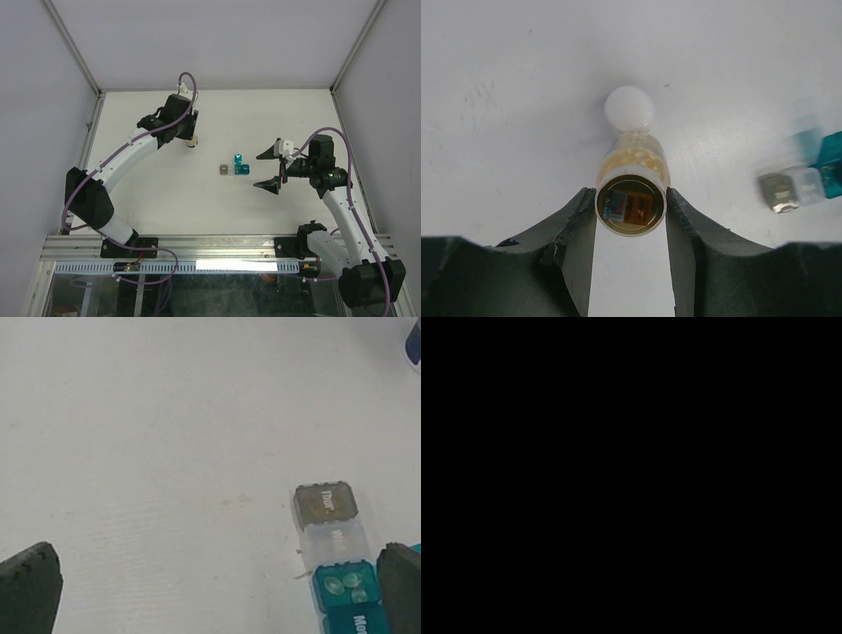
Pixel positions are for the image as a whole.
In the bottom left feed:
Q1. Find the real distance, not the image one, between the teal-blue oblong box @ (350, 612) and the grey cube @ (325, 502). Use centimetres. Number only.
A1. 7.5

Q2. What distance separates the point at (184, 370) from the camera in centimetres? Number only.
A2. 43.2

Q3. Range to the point at (87, 417) in centimetres? Number only.
A3. 40.5

Q4. Let me know the depth of the grey cube @ (325, 502). Use centimetres. Number only.
A4. 36.1

Q5. depth of the teal-blue oblong box @ (350, 612)
Use centimetres. Number only.
A5. 32.6

